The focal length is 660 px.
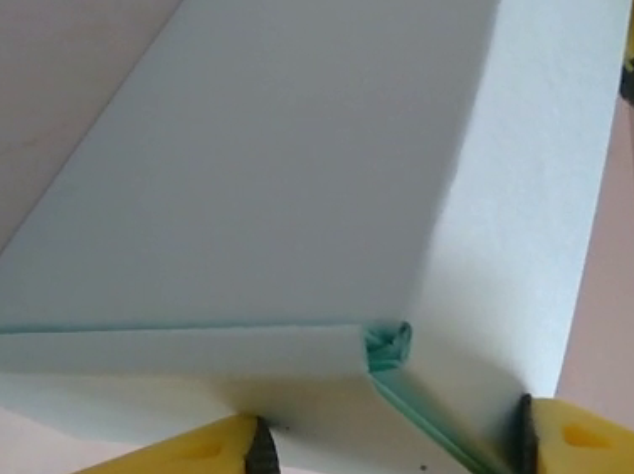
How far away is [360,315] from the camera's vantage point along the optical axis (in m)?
0.077

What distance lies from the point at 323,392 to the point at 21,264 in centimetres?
7.7

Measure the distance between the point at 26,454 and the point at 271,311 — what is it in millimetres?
80

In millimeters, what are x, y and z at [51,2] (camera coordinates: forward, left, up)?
(145, 57, 51)

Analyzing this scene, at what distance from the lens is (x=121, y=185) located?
12.7 centimetres

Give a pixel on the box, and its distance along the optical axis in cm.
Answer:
(343, 182), 9.3 cm

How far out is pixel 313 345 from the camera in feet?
0.252

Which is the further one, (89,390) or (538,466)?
(89,390)

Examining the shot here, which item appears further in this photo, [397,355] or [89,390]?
[89,390]

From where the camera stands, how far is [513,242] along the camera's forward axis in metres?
0.090

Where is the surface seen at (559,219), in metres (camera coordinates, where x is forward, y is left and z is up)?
(0.100, -0.038, 0.003)

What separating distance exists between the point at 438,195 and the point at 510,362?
25 millimetres

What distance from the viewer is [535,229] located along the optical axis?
0.312 feet

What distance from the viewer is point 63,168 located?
0.146 metres

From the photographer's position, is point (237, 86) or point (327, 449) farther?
point (237, 86)

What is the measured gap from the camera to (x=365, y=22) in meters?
0.116

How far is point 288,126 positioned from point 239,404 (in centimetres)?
4.4

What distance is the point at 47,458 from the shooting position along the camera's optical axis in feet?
0.462
